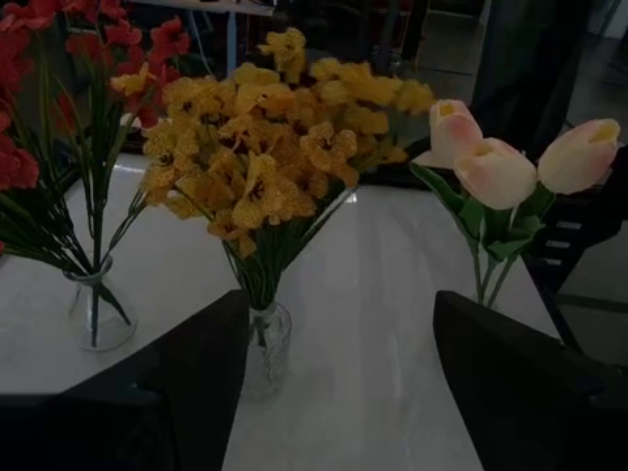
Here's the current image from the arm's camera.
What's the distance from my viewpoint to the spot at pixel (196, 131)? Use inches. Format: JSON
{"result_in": 8.9}
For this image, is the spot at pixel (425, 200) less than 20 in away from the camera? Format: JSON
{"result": false}
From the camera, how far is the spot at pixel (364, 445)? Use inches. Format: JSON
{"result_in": 15.6}
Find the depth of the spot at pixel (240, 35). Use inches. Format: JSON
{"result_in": 115.8}
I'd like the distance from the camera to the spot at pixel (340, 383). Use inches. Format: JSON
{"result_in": 17.6}
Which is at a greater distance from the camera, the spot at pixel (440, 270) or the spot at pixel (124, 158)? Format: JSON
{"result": "spot at pixel (124, 158)"}
